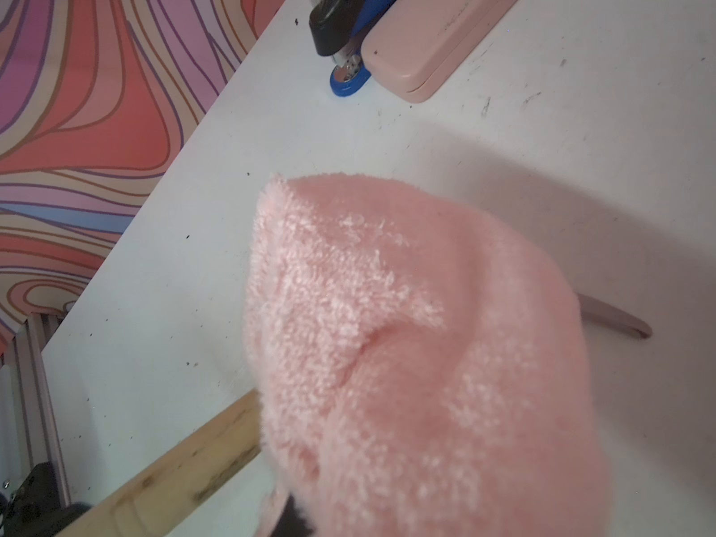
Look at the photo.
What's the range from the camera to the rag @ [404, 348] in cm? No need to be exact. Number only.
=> 6
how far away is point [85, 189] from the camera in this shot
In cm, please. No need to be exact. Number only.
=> 39
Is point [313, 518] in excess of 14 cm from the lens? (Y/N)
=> N
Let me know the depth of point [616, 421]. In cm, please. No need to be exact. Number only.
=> 15
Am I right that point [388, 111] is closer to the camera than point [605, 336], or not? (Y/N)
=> N
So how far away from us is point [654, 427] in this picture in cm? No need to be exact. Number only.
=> 15
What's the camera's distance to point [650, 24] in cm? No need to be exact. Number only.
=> 19
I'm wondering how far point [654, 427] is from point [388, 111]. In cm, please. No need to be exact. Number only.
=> 26
